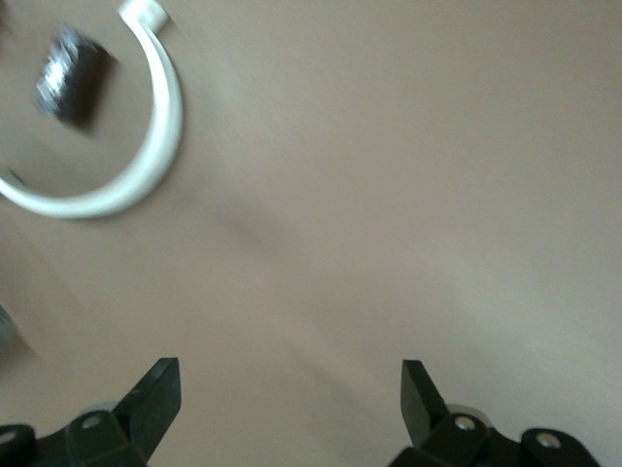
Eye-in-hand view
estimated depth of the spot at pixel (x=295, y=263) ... 11.5 inches
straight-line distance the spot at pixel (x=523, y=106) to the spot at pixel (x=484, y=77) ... 1.4 inches
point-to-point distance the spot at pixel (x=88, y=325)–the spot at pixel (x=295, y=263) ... 6.9 inches
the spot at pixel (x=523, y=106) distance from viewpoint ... 10.9 inches
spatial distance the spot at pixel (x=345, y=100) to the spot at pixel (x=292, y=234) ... 4.3 inches
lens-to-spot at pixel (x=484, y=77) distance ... 10.9 inches
